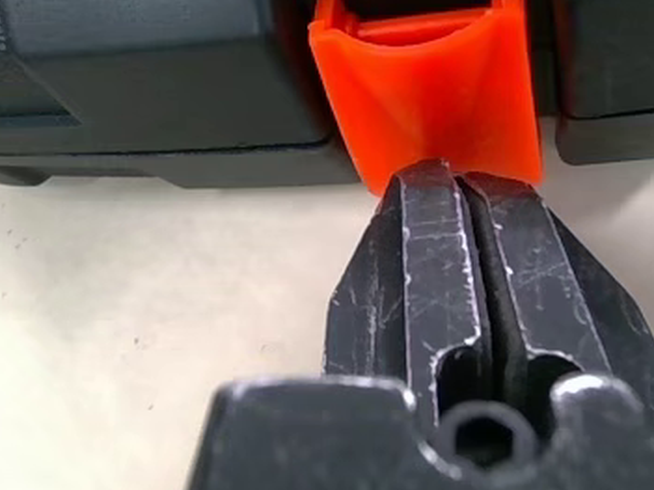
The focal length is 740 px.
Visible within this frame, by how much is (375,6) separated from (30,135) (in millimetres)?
64

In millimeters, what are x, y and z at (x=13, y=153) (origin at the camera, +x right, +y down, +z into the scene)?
(-55, -17, 135)

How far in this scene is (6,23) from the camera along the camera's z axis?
99 mm

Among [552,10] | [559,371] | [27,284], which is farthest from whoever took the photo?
[27,284]

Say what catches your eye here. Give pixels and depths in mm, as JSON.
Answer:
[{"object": "orange latch", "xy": [427, 90], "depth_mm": 86}]

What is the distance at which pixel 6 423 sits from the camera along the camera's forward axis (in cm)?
14.2

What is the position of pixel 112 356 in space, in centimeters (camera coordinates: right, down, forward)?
(-3.8, 2.0, 14.0)

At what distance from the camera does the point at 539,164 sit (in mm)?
97

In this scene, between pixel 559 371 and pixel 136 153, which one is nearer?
pixel 559 371

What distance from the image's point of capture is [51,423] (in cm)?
14.0

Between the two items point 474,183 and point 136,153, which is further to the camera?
point 136,153

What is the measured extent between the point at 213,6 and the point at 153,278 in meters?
0.066

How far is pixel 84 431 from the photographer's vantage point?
0.451 feet

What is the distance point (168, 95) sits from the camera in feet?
0.339

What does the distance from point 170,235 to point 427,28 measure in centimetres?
7.7

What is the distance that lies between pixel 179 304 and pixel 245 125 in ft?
0.139

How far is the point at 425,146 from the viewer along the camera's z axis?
9.4cm

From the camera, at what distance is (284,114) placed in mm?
105
